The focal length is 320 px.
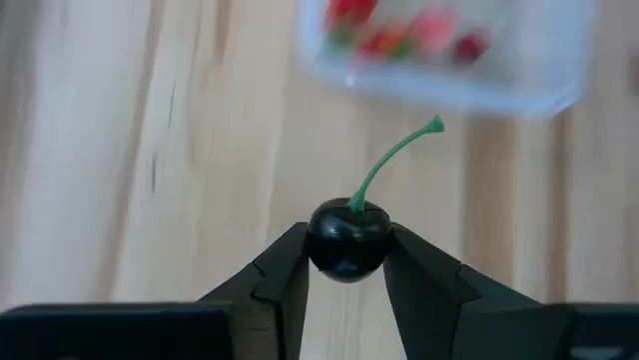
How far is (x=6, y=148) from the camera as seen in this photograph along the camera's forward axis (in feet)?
0.633

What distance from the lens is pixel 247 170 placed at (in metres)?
0.212

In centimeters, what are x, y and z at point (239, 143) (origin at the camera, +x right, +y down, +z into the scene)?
(-5.5, -2.6, 21.3)

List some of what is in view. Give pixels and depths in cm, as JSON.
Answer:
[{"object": "black cherry", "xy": [347, 238], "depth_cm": 9.0}]

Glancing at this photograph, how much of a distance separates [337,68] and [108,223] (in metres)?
0.180

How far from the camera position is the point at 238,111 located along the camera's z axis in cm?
21.5

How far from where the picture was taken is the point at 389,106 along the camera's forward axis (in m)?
0.231

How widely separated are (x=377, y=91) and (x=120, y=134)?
0.174m

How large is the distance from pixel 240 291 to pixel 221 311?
0.091ft

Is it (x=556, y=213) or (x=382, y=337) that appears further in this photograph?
(x=556, y=213)

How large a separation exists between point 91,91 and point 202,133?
73mm

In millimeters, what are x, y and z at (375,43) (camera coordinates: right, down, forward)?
(39, -101, 234)

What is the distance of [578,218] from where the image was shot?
0.244m

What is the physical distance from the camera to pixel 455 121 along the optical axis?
0.237 m

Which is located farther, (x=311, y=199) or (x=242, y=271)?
(x=311, y=199)

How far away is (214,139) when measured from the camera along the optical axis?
0.211 metres

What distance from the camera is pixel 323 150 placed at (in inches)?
8.71

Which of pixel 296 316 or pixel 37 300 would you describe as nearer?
pixel 296 316
